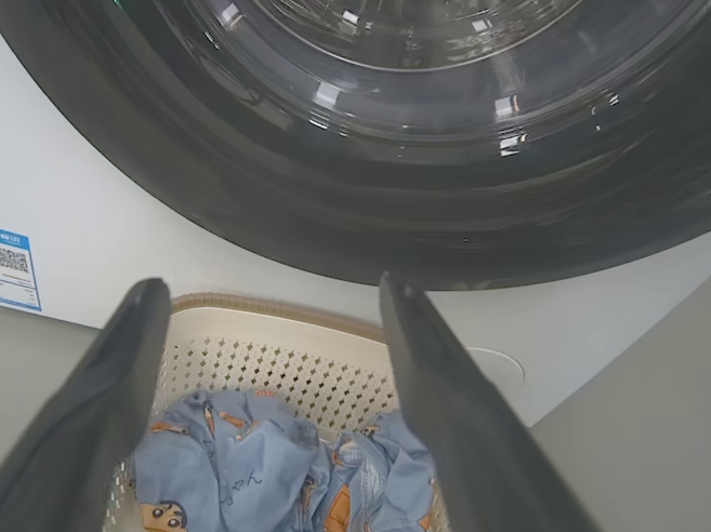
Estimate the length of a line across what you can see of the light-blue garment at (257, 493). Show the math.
Actual size ≈ 13.7 cm
Edges: (136, 493), (324, 493)
Size in pixels = 324 − 136 = 188 px
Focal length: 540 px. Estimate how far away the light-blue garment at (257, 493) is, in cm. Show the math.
Distance = focal length × actual size / size in pixels = 540 × 13.7 / 188 = 39.4 cm
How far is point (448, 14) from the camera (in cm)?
31.3
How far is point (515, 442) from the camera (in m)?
0.073
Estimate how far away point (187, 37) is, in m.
0.290
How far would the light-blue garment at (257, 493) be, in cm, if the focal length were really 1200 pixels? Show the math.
Distance = focal length × actual size / size in pixels = 1200 × 13.7 / 188 = 87.4 cm
